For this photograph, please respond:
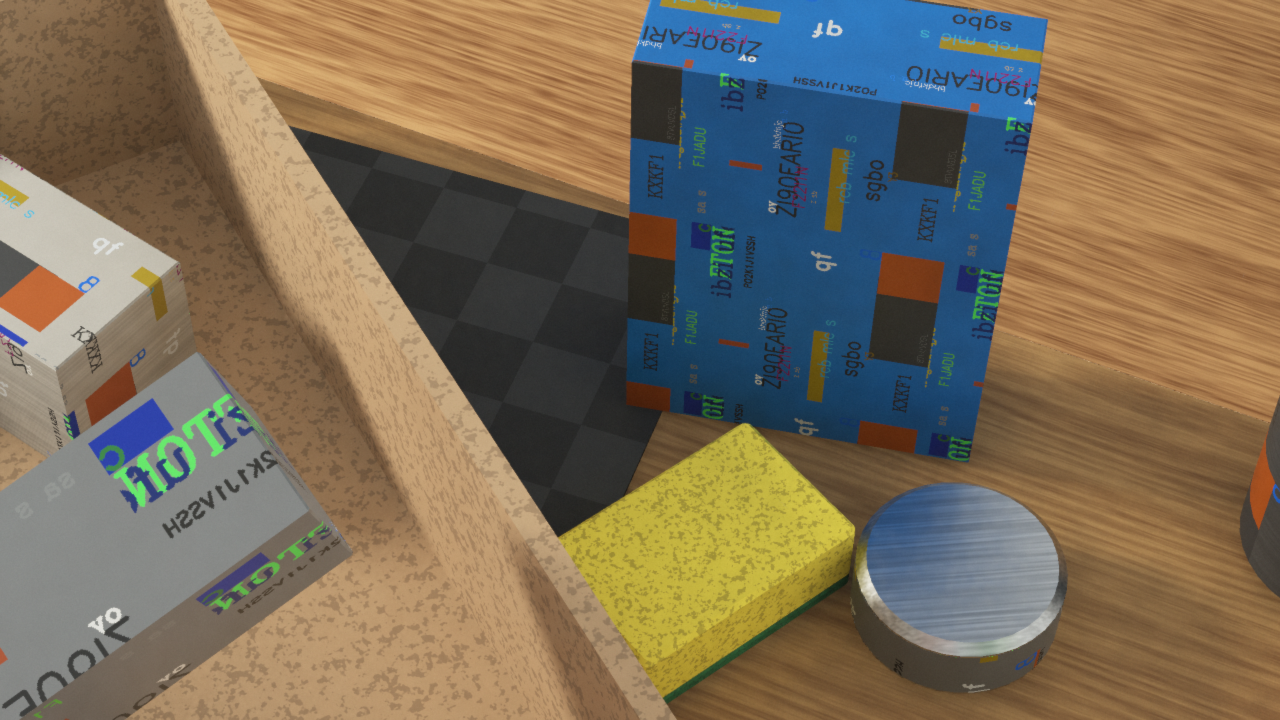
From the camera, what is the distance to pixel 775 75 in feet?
3.088

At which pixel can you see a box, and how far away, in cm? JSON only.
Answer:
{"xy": [825, 212], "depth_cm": 98.6}

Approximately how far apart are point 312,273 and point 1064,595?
0.334m

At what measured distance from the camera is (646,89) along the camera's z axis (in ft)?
3.133

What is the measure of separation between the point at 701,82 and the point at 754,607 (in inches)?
8.26

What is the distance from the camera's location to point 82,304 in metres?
1.033

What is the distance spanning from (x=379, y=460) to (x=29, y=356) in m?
0.152

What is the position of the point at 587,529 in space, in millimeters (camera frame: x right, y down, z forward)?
(-21, 68, 1015)

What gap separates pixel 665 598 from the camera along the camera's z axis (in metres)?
0.994

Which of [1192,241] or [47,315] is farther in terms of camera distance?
[1192,241]

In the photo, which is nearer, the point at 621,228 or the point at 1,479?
the point at 1,479

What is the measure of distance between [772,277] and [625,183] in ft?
3.696

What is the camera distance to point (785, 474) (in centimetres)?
103.4

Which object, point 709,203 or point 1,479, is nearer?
point 709,203

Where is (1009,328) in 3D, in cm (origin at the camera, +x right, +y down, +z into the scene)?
(29.7, -2.5, 204.4)

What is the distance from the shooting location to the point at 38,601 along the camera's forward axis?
2.742 ft

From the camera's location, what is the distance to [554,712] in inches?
38.10

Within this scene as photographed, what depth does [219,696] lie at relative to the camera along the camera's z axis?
100.4 cm
